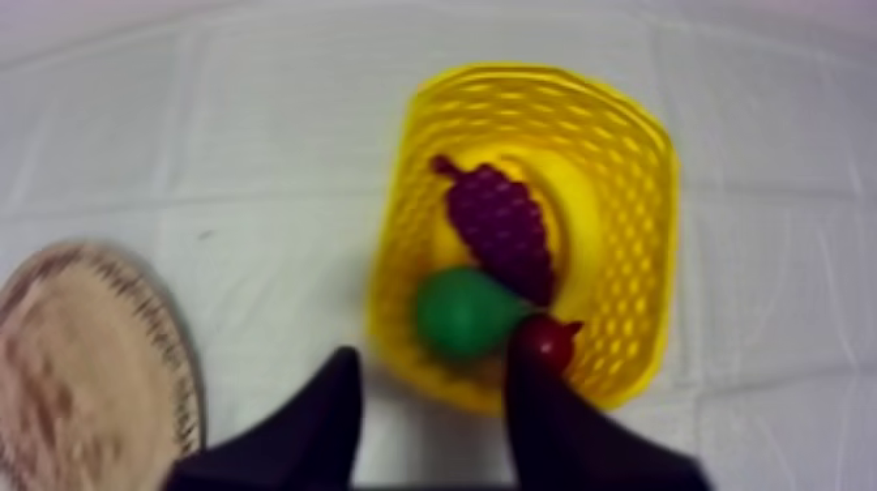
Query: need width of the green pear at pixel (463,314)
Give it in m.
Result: That'd be about 0.064 m.
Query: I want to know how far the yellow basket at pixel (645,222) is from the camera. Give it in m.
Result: Close to 0.331 m.
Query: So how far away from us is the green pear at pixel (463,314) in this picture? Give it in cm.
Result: Maybe 31.2 cm.
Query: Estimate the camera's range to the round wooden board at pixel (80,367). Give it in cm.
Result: Roughly 36.4 cm.
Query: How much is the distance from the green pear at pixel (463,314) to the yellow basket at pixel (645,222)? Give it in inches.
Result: It comes to 5.5 in.
